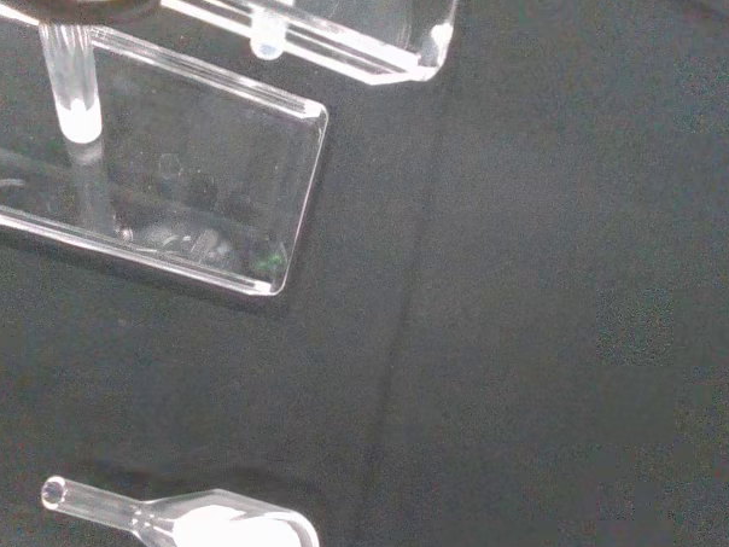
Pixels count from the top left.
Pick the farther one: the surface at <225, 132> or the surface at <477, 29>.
the surface at <477, 29>
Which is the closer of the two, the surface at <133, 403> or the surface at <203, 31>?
the surface at <133, 403>
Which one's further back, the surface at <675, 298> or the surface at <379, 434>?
the surface at <675, 298>
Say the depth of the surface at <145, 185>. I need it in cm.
32.0 cm
